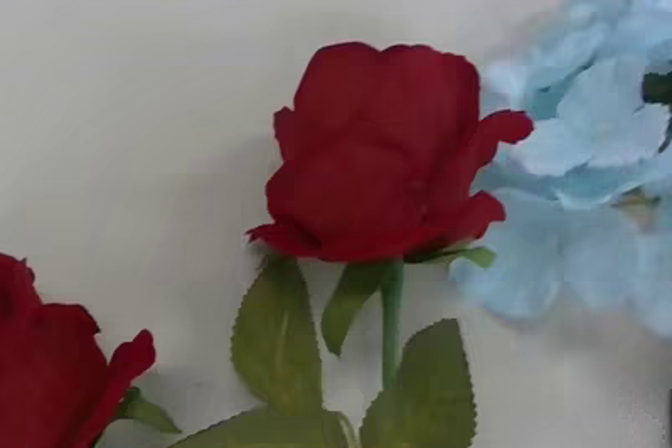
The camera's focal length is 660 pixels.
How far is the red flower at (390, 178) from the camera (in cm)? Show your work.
Physical size ≈ 6.1 cm
Opposite edges: (374, 258), (419, 46)
Size in the image = √((419 − 374)² + (258 − 46)²) = 217 px
Distance from the camera = focal length × physical size ÷ size in the image = 660 × 6.1 ÷ 217 = 18.6 cm
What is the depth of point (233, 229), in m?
0.241
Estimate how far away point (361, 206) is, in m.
0.192
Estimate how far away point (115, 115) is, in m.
0.234
